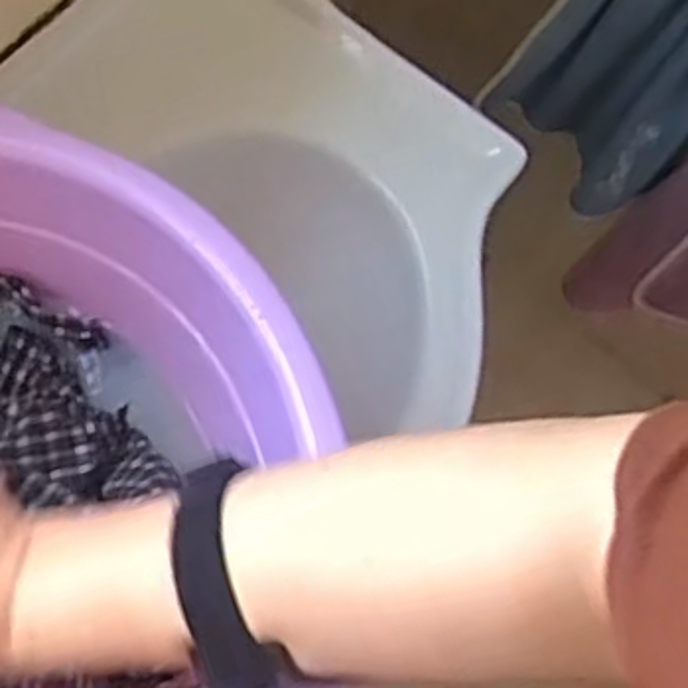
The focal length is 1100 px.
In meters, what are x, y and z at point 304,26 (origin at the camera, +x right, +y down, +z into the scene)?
(-0.028, -0.228, 0.778)

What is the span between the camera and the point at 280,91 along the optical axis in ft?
2.553

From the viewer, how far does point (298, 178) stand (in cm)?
77.6

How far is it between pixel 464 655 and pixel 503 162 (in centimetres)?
45.7

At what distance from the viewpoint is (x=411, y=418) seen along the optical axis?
73.0 cm

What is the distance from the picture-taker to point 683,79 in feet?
2.843

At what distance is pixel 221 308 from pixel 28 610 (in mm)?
193

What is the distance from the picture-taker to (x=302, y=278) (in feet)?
2.527

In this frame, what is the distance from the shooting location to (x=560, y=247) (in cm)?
136.2

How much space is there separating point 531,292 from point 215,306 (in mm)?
922

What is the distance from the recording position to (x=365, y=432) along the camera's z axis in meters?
0.738

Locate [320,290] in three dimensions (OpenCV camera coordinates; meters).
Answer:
(-0.017, -0.037, 0.767)

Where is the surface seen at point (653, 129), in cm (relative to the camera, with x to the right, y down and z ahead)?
(24.7, -17.5, 91.6)

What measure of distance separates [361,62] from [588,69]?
24.7 cm

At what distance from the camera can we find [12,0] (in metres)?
0.690

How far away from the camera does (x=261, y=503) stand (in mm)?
390
